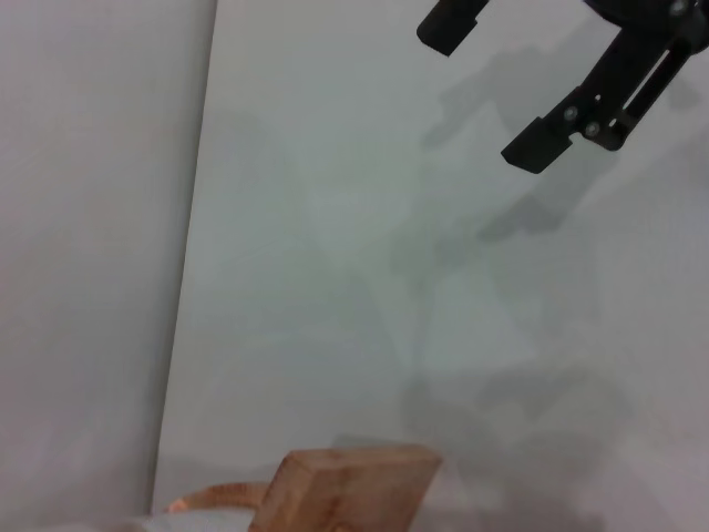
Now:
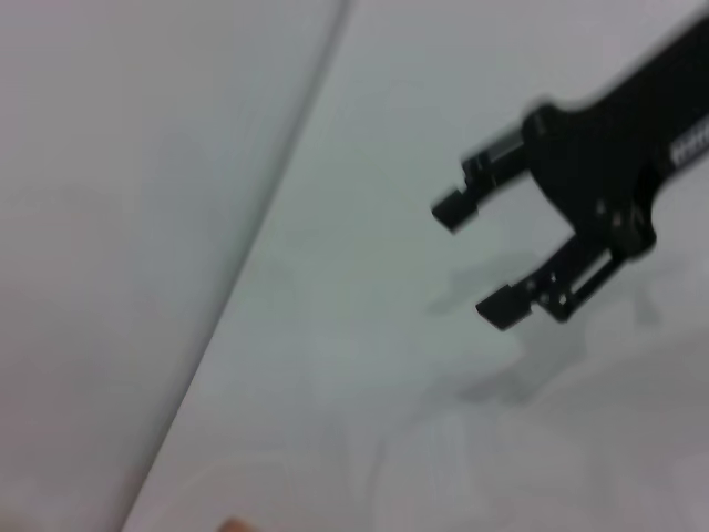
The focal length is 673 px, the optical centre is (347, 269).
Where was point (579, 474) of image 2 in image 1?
[634, 277]
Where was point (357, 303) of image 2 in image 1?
[339, 136]
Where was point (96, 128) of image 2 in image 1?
out of view
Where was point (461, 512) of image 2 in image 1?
[508, 344]
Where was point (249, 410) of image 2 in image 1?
[252, 283]
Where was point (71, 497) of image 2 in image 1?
[93, 414]
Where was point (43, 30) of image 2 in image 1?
out of view
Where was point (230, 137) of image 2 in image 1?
out of view
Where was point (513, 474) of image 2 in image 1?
[558, 292]
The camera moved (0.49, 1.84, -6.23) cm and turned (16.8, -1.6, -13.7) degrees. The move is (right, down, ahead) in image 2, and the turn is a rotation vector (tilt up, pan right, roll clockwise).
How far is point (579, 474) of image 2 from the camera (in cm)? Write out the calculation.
Match in image 1: (634, 277)
Lens distortion: small
With the camera's turn undone = (634, 277) rotated by (-16.8, 1.6, 13.7) degrees = (640, 558)
Disparity in y = 558 - 474 = 84 px
Pixels from centre = 558 - 269 = 289 px
Depth = (focal length * move down - pixels from centre * move ahead) / disparity = (673 * 1.84 - 289 * (-6.23)) / 84 = (1238.32 - (-1800.47)) / 84 = 3038.79 / 84 = 36.2 cm
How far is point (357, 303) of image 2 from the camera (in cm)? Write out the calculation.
Match in image 1: (339, 136)
Lens distortion: small
With the camera's turn undone = (339, 136) rotated by (-16.8, 1.6, 13.7) degrees = (366, 337)
Disparity in y = 337 - 303 = 34 px
Pixels from centre = 337 - 269 = 68 px
Depth = (focal length * move down - pixels from centre * move ahead) / disparity = (673 * 1.84 - 68 * (-6.23)) / 34 = (1238.32 - (-423.64)) / 34 = 1661.96 / 34 = 48.9 cm
